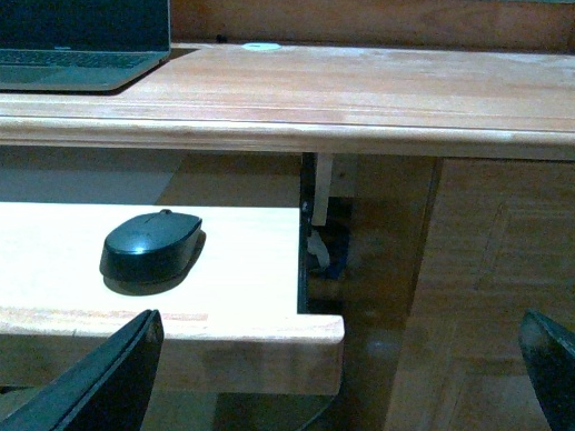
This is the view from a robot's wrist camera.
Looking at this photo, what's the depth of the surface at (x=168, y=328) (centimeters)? 22.8 cm
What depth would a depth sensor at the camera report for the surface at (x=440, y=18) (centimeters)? 80.8 cm
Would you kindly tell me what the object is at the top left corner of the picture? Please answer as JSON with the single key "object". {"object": "laptop"}
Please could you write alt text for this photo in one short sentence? A wooden desk with a laptop on top and a dark mouse on the shelf below.
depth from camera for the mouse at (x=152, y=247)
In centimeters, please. 29.6 cm
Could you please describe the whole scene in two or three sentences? A wooden desk is seen from the front, with an open laptop partly in view on its top at the left. Below the desktop is a pale shelf holding a dark computer mouse, and wooden panelling fills the right side. The dark tips of a gripper show at the bottom left and right edges.
